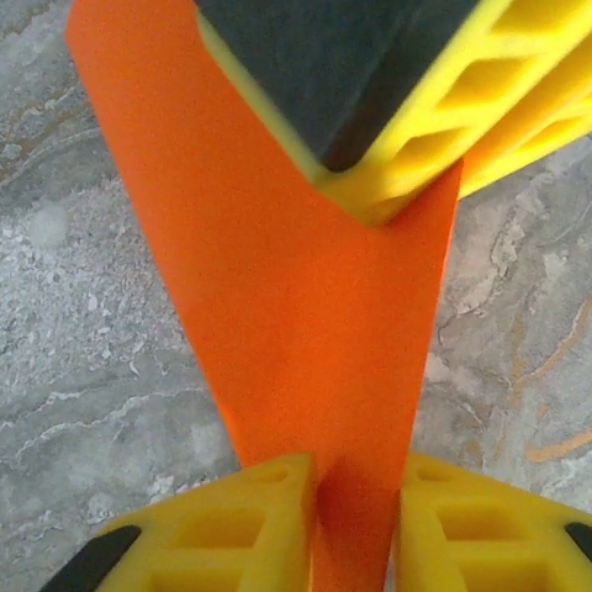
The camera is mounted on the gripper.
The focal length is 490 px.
Question: how far forward along the tool axis is the orange paper sheet seen at (305, 305) relative to the finger tips
Answer in a sentence.
Answer: Only counting the approach direction, the orange paper sheet seen at (305, 305) is forward of the fingertip plane by 2.5 centimeters.

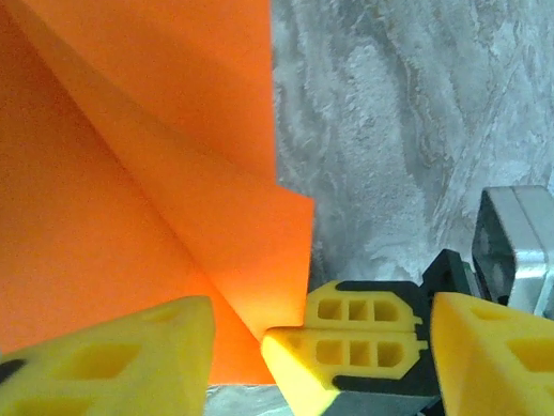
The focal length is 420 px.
Question: how far forward along the tool axis is the creased orange sheet seen at (123, 194) relative to the finger tips
Answer in a sentence.
Answer: Only counting the approach direction, the creased orange sheet seen at (123, 194) is forward of the fingertip plane by 3.3 centimeters.

